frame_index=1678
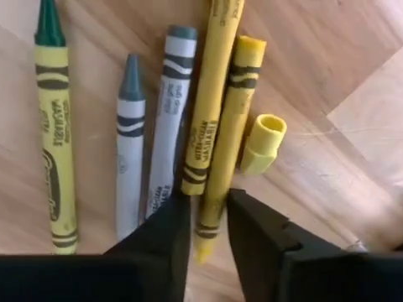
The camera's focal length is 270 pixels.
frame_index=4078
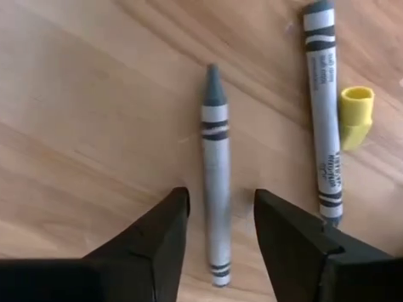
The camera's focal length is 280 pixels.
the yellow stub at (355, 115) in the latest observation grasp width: 10 mm
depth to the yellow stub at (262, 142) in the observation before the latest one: 89 mm
